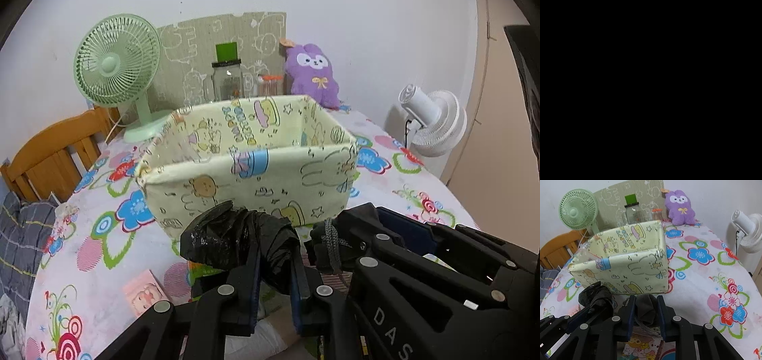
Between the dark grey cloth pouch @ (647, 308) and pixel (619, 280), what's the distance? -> 9.3 centimetres
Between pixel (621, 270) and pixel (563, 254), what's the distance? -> 93.1 centimetres
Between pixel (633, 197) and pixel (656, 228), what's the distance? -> 28.1 centimetres
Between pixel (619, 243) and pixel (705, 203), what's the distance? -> 58.8 centimetres
